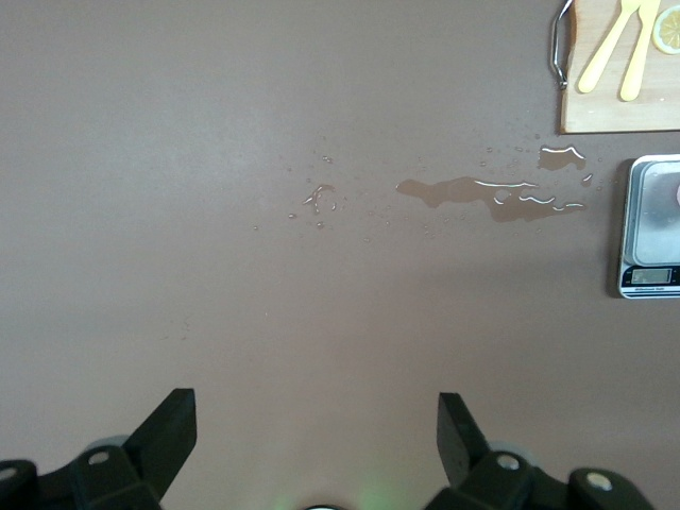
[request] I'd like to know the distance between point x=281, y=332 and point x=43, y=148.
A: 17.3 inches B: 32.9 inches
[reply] A: 17.3 inches
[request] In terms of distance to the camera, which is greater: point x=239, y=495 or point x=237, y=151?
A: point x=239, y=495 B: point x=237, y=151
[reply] A: point x=239, y=495
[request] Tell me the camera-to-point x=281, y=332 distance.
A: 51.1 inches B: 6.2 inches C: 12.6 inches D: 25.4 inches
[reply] D: 25.4 inches
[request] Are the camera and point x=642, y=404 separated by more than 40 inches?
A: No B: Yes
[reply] A: No
